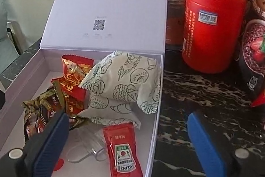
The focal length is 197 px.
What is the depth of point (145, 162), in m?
0.220
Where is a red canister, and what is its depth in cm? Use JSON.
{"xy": [212, 25], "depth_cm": 27.6}
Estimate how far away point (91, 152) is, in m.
0.232
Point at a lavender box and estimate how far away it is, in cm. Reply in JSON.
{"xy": [2, 121], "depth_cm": 23.9}
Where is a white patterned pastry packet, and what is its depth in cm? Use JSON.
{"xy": [126, 85], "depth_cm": 23.1}
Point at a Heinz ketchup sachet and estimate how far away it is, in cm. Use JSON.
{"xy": [123, 154], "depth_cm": 20.8}
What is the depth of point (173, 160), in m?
0.221
